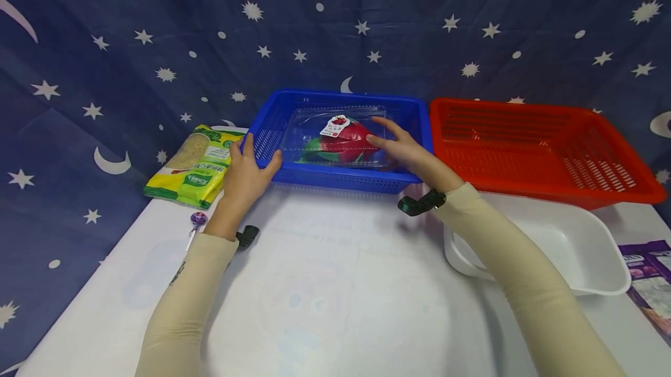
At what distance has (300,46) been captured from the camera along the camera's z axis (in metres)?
0.496

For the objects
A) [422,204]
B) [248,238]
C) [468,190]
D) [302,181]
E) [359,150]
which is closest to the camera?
[468,190]

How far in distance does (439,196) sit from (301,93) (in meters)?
0.412

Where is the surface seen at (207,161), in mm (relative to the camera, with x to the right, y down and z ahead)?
(-270, -65, 530)

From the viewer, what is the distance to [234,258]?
0.431m

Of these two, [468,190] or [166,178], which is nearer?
[468,190]

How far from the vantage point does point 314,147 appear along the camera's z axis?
0.511 m

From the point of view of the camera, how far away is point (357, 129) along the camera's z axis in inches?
19.76

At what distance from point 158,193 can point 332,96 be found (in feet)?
1.418

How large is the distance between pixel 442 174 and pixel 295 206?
279 millimetres

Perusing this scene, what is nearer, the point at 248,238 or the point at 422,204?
the point at 422,204

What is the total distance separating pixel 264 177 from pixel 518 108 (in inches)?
22.49

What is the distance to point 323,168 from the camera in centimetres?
51.2

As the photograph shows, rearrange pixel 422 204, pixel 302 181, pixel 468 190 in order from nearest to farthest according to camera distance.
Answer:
pixel 468 190
pixel 422 204
pixel 302 181

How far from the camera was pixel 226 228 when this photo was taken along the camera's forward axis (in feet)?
1.226

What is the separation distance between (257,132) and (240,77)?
17.7 cm

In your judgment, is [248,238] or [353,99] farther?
[353,99]

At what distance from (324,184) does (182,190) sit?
280mm

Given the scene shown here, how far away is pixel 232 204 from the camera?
37.7 cm

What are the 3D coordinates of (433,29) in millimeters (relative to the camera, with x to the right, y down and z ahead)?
(170, -308, 437)

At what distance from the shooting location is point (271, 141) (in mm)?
542

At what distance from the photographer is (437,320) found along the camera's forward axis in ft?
1.207

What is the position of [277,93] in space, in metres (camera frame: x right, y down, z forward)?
(-0.132, -0.240, 0.567)
